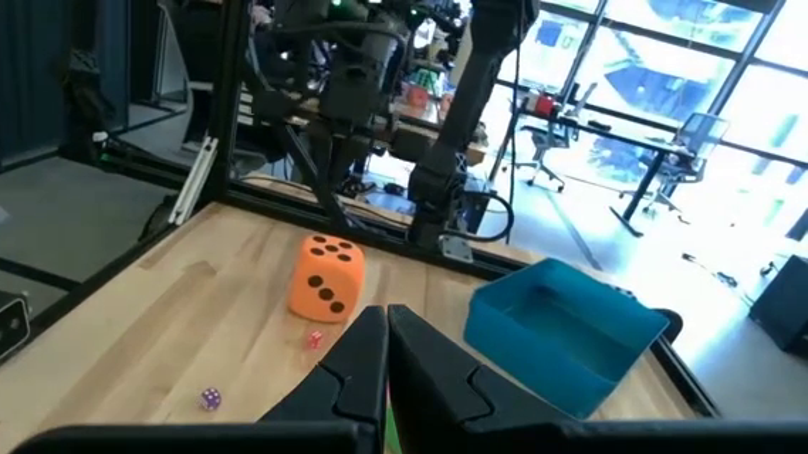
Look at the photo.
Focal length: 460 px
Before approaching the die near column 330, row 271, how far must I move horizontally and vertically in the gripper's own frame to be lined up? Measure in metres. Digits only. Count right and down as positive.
[-0.034, 0.150]
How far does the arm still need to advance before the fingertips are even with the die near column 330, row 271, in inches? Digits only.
15.2
